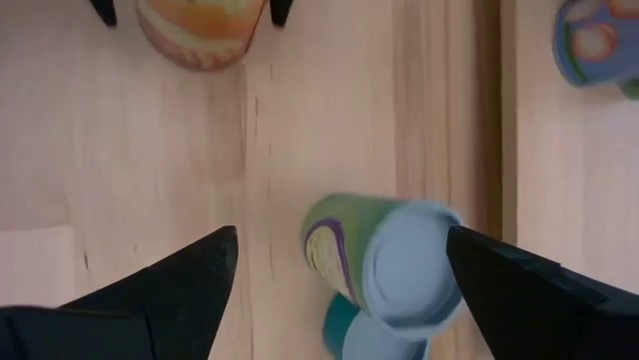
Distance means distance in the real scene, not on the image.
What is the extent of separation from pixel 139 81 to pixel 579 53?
285mm

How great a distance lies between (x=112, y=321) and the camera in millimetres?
50

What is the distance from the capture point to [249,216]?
0.693 ft

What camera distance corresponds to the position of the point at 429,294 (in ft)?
0.542

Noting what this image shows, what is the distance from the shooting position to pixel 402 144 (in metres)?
0.247

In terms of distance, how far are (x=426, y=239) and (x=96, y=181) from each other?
179 mm

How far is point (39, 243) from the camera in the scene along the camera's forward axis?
16.8cm

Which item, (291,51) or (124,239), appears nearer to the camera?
(124,239)

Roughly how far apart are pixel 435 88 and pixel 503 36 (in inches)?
2.28

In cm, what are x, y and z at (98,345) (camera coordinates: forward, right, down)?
(4.8, -3.3, 2.4)

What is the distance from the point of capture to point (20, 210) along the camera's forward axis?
16.4cm

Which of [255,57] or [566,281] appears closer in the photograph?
[566,281]

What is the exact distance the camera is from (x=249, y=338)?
215 mm

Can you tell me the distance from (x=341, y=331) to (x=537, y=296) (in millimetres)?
159

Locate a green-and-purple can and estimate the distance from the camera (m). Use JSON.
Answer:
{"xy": [384, 265], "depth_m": 0.157}

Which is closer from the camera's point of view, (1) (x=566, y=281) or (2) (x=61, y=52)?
(1) (x=566, y=281)

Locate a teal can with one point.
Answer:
[364, 335]

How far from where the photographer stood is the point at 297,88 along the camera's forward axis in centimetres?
21.6

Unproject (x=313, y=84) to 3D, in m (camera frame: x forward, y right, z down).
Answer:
(0.220, -0.003, -0.066)
